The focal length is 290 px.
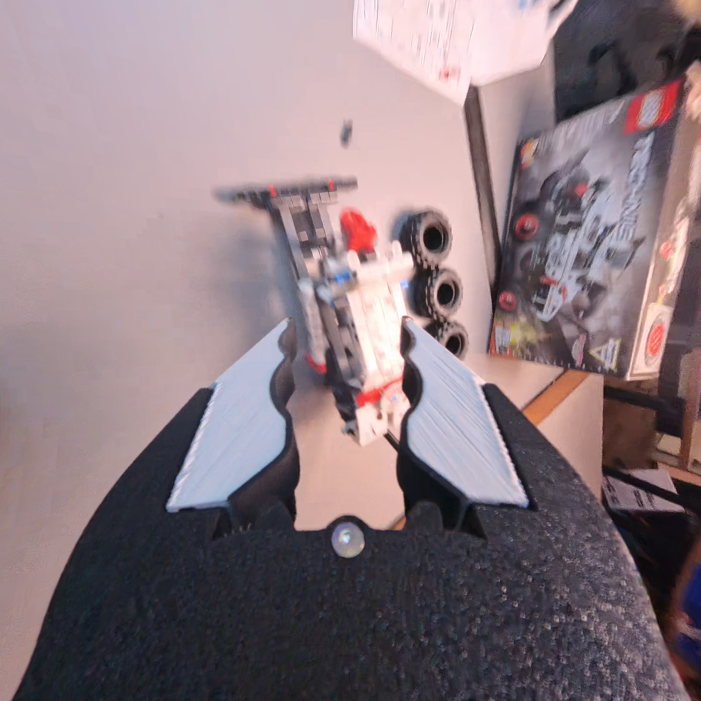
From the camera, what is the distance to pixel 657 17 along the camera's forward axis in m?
1.89

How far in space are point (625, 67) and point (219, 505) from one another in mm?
2617

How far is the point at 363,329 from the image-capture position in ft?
0.60

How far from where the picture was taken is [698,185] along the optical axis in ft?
0.92

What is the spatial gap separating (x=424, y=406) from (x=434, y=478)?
0.02 meters

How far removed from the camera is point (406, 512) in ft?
1.14

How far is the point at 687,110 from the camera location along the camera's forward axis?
24.4cm

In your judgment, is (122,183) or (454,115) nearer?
(122,183)

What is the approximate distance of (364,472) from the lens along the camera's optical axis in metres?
0.31

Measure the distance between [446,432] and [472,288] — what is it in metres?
0.32

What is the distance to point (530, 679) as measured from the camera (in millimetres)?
38

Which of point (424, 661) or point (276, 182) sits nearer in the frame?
point (424, 661)

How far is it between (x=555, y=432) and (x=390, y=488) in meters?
0.30

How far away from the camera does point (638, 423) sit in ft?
8.54

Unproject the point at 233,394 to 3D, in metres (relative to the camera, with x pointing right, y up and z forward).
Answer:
(-0.035, -0.013, 0.089)

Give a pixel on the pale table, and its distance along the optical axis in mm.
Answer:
[114,190], 176 mm

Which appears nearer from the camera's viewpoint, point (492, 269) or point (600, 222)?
point (600, 222)

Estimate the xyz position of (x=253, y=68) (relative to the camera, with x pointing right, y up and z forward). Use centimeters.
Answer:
(-6.7, 19.5, 20.3)
